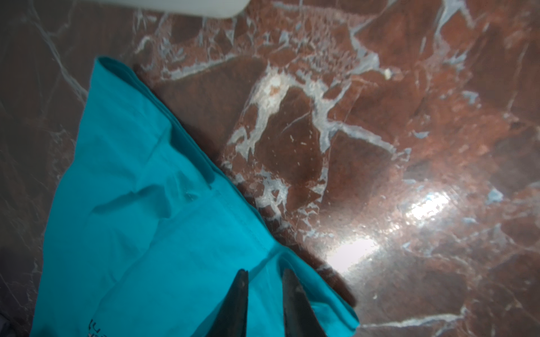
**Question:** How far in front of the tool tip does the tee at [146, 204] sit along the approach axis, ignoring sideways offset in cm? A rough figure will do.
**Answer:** 6

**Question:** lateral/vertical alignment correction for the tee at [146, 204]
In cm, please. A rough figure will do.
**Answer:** left: 9; up: 0

